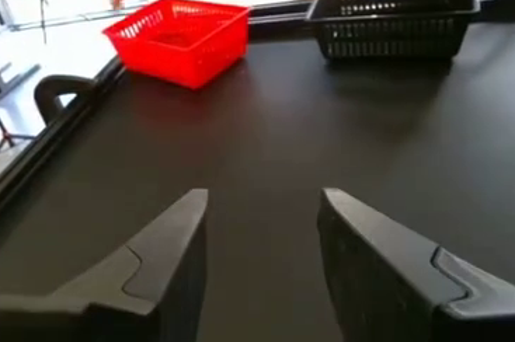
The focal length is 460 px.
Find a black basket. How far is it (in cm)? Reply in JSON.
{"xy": [395, 23], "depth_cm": 42.6}
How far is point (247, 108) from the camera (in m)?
0.443
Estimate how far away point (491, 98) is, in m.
0.370
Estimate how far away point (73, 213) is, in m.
0.367
